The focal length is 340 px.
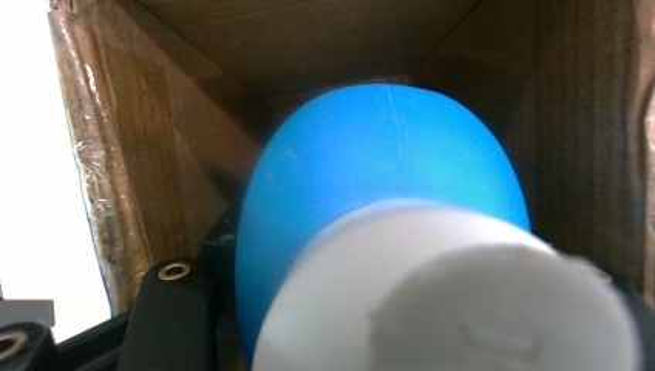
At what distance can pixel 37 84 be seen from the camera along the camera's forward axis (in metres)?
0.24

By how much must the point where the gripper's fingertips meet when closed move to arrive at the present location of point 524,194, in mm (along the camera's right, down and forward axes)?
(40, -5, -29)

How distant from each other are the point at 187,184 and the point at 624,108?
0.314ft

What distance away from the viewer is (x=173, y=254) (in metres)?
0.07

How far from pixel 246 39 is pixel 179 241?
0.06 meters

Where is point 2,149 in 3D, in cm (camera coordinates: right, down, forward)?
(-23.6, -2.7, 24.1)

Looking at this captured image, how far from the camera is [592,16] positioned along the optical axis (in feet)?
0.21

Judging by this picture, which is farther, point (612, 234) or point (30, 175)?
point (30, 175)

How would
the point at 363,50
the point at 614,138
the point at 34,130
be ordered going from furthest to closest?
the point at 34,130 > the point at 363,50 > the point at 614,138

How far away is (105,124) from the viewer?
0.195 ft

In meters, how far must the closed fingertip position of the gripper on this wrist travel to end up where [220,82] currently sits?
0.07

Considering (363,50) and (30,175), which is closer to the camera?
(363,50)

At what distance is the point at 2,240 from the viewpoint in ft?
0.81

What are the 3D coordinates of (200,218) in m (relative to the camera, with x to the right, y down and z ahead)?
(-0.033, 0.008, 0.087)

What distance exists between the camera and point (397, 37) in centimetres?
12.0

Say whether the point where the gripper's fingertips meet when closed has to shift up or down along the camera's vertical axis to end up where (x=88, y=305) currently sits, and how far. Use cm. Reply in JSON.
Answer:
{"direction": "down", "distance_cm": 8.2}

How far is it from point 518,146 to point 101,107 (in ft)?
0.32

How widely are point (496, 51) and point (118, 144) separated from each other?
9.9 centimetres

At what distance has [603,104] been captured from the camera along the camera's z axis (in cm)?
6.4

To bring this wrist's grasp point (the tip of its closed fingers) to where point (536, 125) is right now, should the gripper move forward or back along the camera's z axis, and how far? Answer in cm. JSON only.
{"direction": "back", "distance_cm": 3.0}

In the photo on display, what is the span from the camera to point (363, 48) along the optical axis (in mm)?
126

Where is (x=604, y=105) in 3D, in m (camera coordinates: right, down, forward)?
(0.053, -0.015, 0.064)

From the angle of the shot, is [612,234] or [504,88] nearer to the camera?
[612,234]

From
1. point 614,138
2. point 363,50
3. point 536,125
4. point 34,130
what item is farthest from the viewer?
point 34,130

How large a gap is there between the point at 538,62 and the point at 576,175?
0.03 meters

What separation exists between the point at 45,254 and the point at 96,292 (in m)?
0.05

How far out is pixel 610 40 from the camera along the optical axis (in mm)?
61
